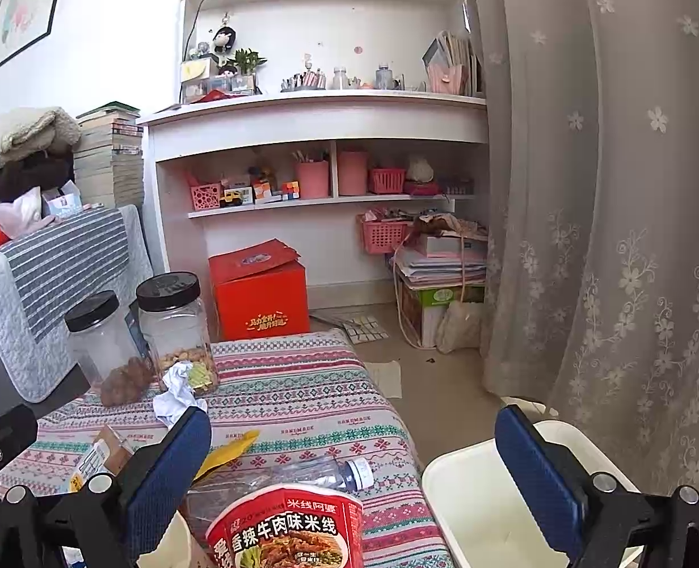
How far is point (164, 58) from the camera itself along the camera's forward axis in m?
0.939

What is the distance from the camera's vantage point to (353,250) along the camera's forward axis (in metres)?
1.349

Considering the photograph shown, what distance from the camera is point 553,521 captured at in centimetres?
5.9

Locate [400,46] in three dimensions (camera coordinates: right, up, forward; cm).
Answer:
(18.9, 91.4, 110.3)

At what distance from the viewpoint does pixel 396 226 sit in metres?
1.156

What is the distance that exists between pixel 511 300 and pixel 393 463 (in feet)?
1.687

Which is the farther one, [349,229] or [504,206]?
[349,229]

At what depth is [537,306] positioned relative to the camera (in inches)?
26.33

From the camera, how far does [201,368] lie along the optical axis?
46.4cm

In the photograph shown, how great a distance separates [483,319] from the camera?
3.102 feet

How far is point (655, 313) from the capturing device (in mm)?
383

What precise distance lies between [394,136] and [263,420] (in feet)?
2.365

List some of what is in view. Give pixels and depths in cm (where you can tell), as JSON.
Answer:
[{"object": "white bin", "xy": [502, 522], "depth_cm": 41.1}, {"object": "curtain", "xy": [638, 198], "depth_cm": 36.5}, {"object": "clear plastic bottle", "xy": [293, 473]}, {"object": "red box", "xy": [259, 289], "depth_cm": 92.8}, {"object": "red noodle bowl", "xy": [293, 544], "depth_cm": 18.6}]

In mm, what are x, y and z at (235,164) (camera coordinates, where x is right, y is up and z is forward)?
(-395, 419, 1125)

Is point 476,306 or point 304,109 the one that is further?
point 476,306

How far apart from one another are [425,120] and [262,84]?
24.64 inches

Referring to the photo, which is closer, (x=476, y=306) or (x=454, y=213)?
(x=476, y=306)

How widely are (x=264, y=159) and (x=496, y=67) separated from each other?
0.804 m
